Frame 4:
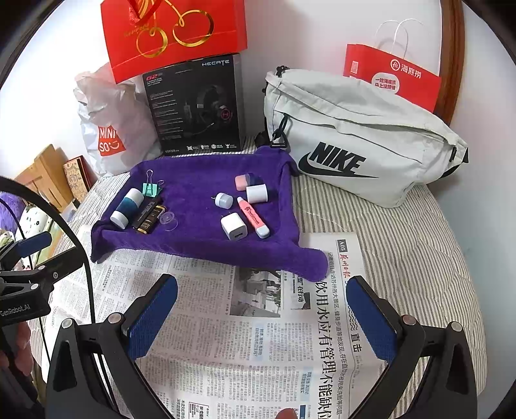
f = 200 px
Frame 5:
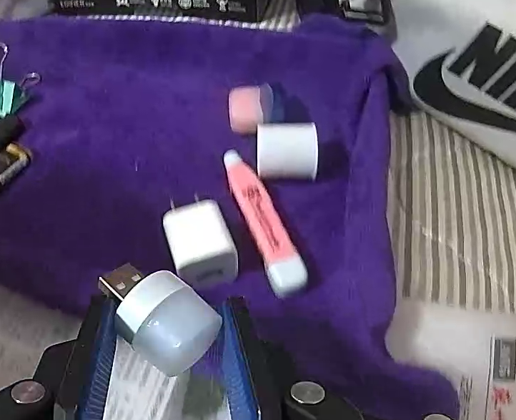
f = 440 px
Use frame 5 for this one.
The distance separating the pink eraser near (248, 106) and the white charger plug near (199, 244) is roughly 10.5 centimeters.
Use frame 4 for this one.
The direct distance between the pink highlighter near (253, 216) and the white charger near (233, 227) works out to 4.0 centimeters.
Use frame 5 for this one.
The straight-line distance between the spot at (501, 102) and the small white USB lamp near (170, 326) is 22.3 centimeters.
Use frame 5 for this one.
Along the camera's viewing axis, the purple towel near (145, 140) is 26.1 centimeters out.
